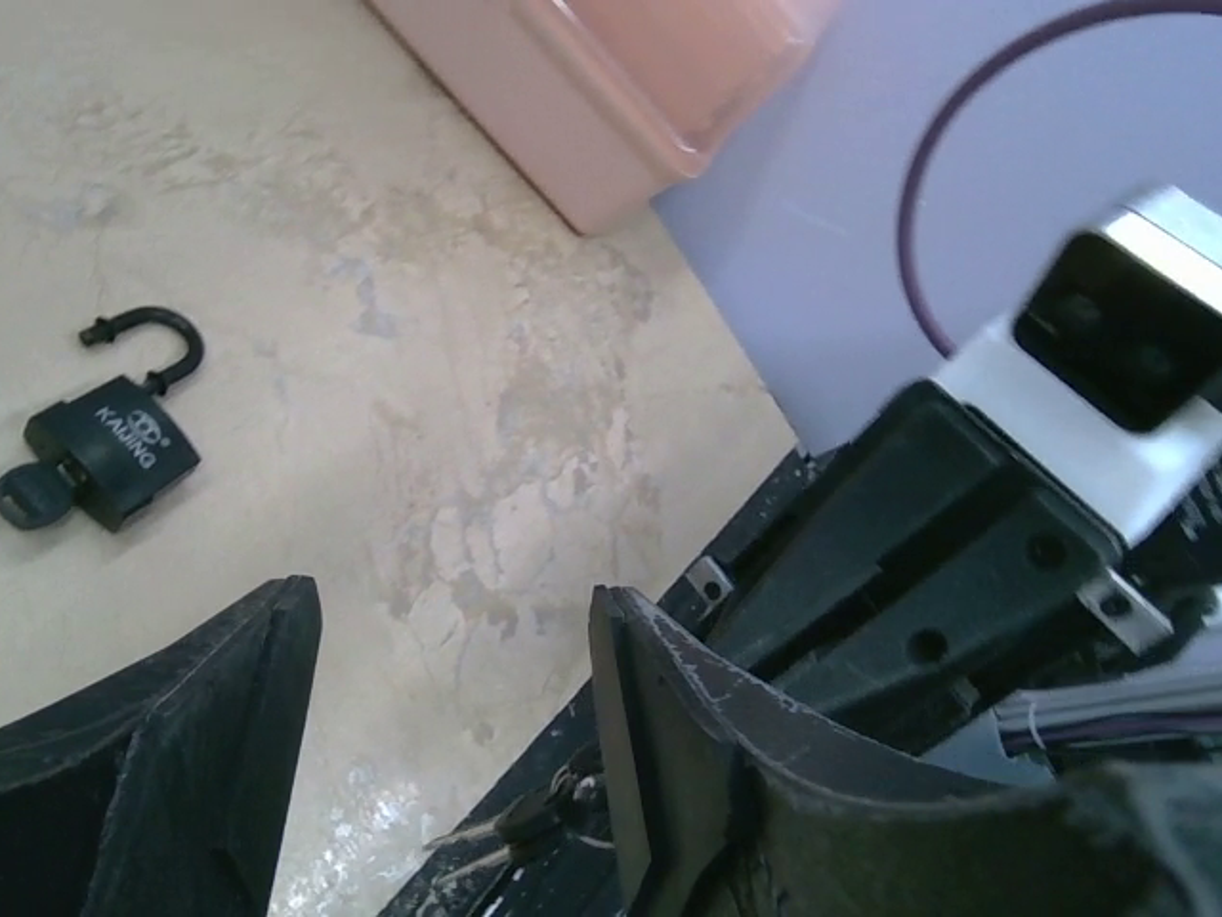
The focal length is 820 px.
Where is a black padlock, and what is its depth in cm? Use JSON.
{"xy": [109, 444], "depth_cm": 34.0}
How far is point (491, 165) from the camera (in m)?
0.613
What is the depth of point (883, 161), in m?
0.649
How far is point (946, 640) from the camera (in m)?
0.185
